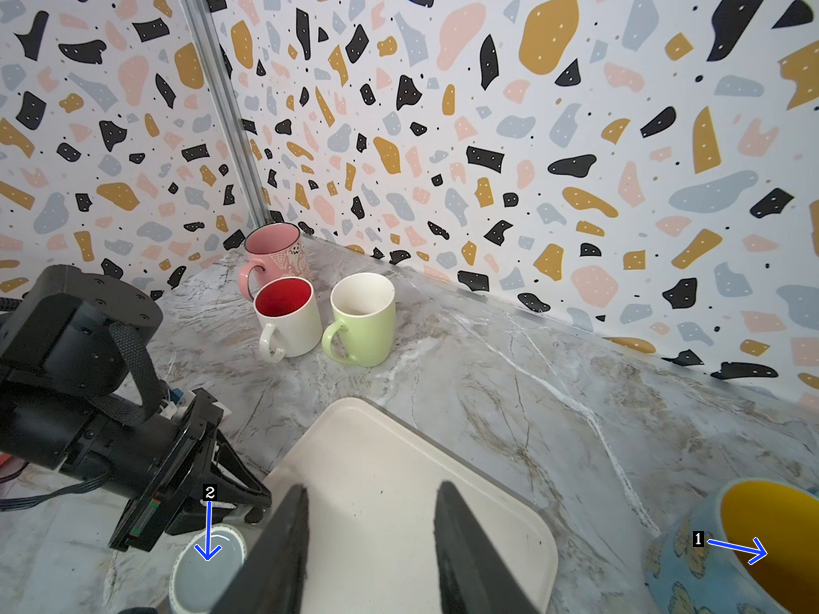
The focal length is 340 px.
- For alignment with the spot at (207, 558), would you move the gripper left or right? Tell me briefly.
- Left, judging by the image.
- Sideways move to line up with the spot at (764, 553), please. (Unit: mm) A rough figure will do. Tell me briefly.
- It's 292 millimeters to the right.
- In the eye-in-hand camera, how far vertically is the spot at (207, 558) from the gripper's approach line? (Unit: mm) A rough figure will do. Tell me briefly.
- Moving 178 millimeters down aligns it.
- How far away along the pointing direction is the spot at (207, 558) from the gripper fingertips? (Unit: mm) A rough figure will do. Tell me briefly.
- Around 84 millimeters to go.
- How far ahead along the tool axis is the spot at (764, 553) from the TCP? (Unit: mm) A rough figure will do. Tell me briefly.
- I'd say 93 millimeters.
